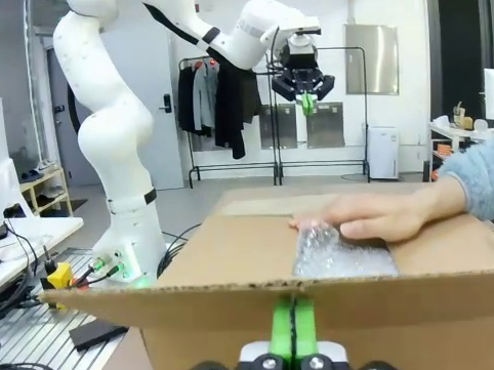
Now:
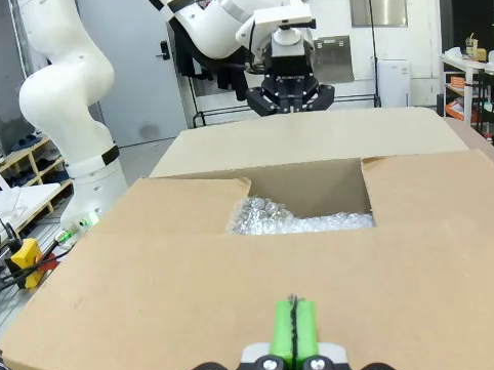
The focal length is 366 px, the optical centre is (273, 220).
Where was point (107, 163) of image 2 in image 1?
[147, 203]
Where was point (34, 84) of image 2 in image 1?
[91, 125]
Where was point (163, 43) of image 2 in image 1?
[166, 96]
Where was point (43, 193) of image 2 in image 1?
[68, 224]
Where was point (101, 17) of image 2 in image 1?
hidden
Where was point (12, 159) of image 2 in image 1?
hidden
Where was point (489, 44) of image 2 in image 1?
[475, 113]
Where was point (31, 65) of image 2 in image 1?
[39, 99]
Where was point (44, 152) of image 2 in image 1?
[44, 188]
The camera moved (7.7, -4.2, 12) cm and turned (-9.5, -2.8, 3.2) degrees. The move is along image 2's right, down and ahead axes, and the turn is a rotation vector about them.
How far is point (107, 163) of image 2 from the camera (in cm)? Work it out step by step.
In image 1: (147, 203)
Lens distortion: too large to triangulate
Depth by eye ≈ 65.9 cm
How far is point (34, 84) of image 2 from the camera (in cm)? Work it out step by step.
In image 1: (91, 125)
Lens distortion: too large to triangulate
Depth by eye ≈ 49.5 cm
